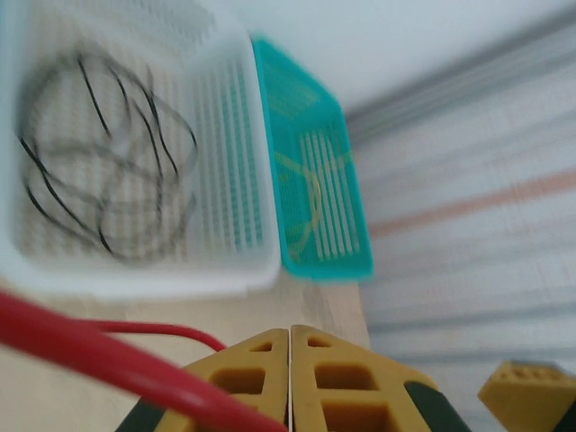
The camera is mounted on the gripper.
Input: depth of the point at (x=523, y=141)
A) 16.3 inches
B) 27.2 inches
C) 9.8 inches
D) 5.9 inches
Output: B) 27.2 inches
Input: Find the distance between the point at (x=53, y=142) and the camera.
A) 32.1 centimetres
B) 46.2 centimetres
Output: A) 32.1 centimetres
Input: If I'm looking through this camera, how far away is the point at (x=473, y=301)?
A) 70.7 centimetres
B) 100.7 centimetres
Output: A) 70.7 centimetres
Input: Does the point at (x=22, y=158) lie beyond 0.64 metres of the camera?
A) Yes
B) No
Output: B) No
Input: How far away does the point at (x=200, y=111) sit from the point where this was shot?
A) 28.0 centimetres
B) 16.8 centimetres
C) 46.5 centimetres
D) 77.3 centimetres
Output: C) 46.5 centimetres
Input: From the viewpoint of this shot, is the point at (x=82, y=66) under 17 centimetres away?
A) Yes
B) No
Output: B) No
